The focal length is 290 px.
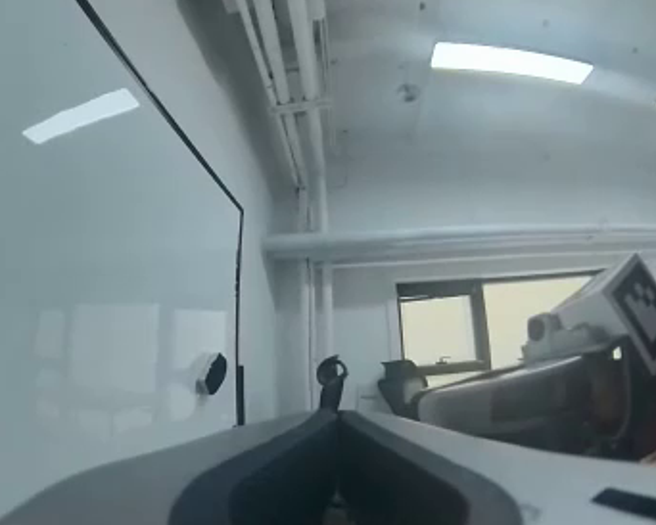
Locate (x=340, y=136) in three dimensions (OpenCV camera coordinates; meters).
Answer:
(0.133, -1.387, 3.029)

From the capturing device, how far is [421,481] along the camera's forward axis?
0.064 meters

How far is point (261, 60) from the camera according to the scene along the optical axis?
4.749 feet

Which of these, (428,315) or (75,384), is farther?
(428,315)

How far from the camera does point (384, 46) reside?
77.52 inches

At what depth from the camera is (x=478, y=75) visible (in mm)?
2148

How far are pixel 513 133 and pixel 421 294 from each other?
84.00 inches

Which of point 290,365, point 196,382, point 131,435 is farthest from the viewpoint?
point 290,365

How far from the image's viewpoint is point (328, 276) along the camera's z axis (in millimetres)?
2608

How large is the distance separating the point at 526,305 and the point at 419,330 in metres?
1.316

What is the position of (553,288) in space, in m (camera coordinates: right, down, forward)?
(2.624, 0.294, 2.835)

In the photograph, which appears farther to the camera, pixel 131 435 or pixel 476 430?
pixel 131 435

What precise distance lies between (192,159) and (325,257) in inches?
75.30

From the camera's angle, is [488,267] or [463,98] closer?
[463,98]

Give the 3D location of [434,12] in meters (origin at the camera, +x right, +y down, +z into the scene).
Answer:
(0.772, -1.856, 1.665)

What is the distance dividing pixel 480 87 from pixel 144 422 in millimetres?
3200

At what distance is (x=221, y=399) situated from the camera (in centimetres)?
78.6

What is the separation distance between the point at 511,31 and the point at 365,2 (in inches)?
46.81

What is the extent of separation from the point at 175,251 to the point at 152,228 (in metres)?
0.097

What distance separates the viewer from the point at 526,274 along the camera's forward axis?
282.3 centimetres

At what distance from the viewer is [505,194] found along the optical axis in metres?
2.807

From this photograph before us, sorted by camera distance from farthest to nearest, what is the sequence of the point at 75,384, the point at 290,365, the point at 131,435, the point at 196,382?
the point at 290,365 > the point at 196,382 > the point at 131,435 > the point at 75,384

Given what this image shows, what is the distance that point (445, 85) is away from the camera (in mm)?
2295
